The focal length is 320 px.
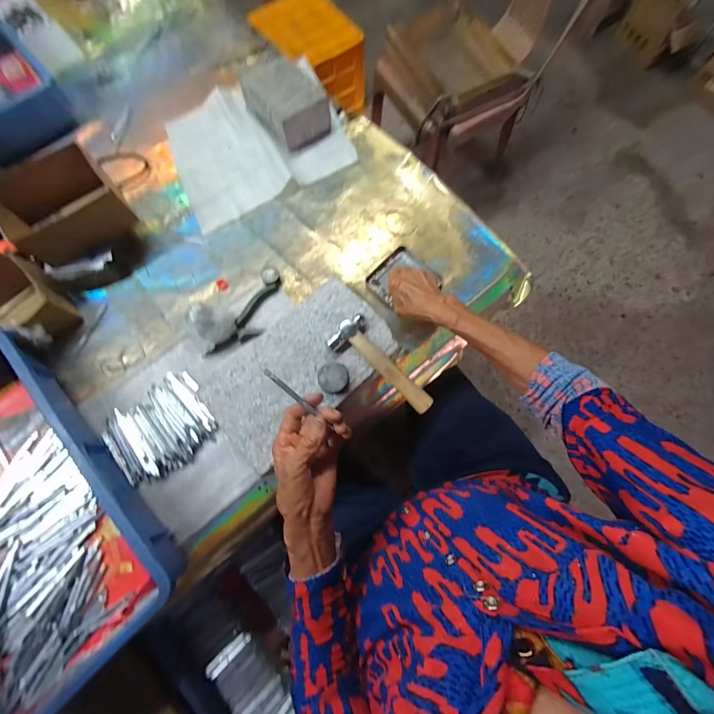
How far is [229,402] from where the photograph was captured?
1.338 feet

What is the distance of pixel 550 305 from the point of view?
1.117 m

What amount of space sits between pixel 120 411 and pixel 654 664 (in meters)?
0.574

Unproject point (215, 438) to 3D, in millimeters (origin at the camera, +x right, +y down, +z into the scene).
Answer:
(-208, 121, 473)

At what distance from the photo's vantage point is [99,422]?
1.584 feet

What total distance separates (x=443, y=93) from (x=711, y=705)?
1.063 metres

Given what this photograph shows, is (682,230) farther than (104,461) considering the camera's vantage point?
Yes

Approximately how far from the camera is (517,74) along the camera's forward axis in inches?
32.32

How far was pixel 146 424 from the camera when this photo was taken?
45.9 centimetres

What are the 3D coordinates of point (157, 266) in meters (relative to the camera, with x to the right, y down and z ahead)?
(-0.342, -0.156, 0.551)

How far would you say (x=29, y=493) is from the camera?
17.75 inches

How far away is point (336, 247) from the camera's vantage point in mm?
558

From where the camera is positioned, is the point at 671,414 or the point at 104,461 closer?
the point at 104,461

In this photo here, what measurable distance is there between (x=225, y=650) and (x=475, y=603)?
0.648 m

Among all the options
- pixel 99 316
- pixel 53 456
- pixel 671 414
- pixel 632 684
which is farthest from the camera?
pixel 671 414

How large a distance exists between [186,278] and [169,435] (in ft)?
0.862

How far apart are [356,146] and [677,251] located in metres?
1.301

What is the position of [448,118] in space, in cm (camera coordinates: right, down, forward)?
(24.0, -62.5, 84.0)

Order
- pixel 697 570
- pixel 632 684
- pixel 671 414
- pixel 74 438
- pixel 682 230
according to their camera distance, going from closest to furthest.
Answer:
pixel 632 684, pixel 697 570, pixel 74 438, pixel 671 414, pixel 682 230

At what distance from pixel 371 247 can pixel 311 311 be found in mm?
194

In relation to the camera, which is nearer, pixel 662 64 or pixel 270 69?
pixel 270 69

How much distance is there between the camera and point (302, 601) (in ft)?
1.037

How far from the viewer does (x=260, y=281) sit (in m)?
0.535
